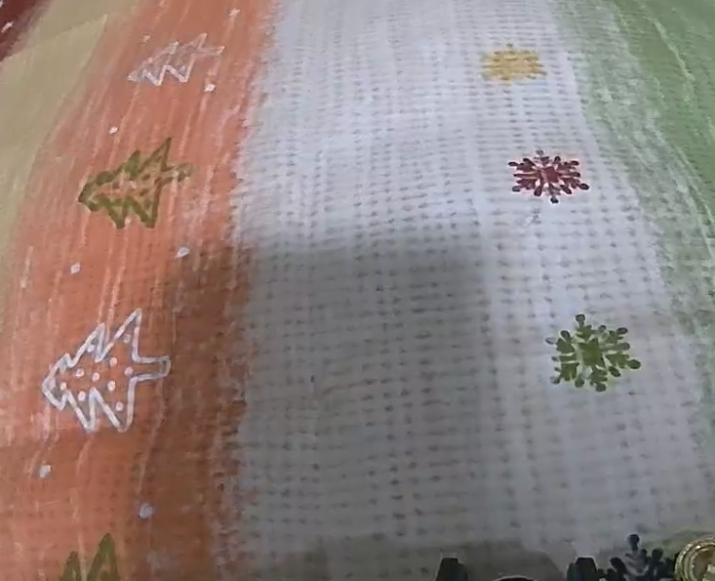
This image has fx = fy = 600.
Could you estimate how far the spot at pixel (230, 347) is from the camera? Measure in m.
approx. 0.154 m
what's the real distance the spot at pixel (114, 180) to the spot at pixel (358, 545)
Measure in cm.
approx. 15.3 cm
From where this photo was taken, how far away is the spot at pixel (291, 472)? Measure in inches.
approx. 5.2 in
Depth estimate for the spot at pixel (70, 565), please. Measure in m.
approx. 0.128 m
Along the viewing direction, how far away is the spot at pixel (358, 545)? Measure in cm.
approx. 12.0 cm
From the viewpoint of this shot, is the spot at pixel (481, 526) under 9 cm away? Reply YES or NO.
NO
